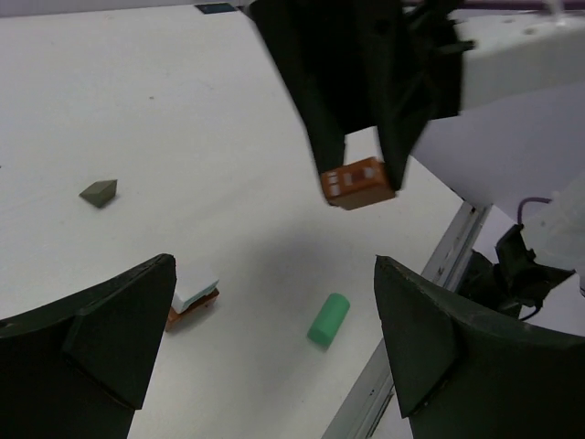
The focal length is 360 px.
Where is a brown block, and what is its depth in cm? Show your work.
Pixel: (356, 185)
Endpoints: (324, 195), (384, 176)
Apparent size = √((384 - 324)² + (195 - 176)²) = 63 px
True size ≈ 3.0 cm
Distance = focal length × true size / apparent size = 360 × 3.0 / 63 = 17.1 cm
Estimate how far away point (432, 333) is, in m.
0.088
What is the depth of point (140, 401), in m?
0.116
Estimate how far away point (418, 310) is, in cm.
9.8
